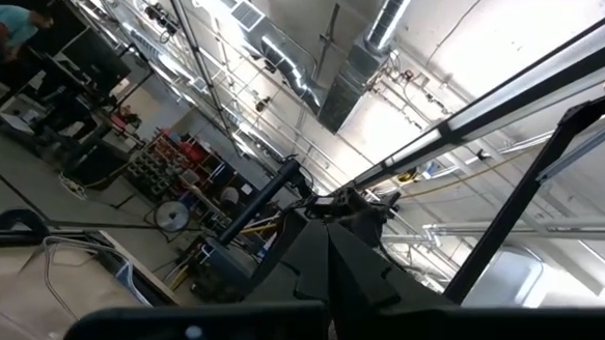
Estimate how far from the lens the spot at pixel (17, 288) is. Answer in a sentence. I'd say 0.41 meters.
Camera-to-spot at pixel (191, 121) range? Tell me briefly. Somewhere near 5.06 meters.
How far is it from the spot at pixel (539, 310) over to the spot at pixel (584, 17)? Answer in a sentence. It comes to 2.49 meters.
